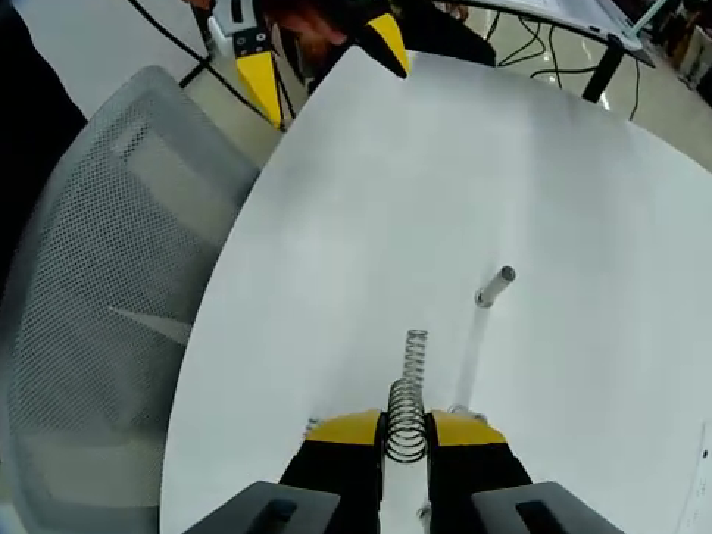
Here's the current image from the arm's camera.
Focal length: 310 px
[INFO] depth reading for point (228, 308): 26 cm
[INFO] depth reading for point (608, 486): 15 cm
[INFO] depth reading for point (655, 327): 20 cm
[INFO] depth reading for point (612, 302): 22 cm
[INFO] depth reading for point (162, 430): 29 cm
[INFO] depth reading for point (390, 153): 30 cm
[INFO] measured depth of point (592, 269): 23 cm
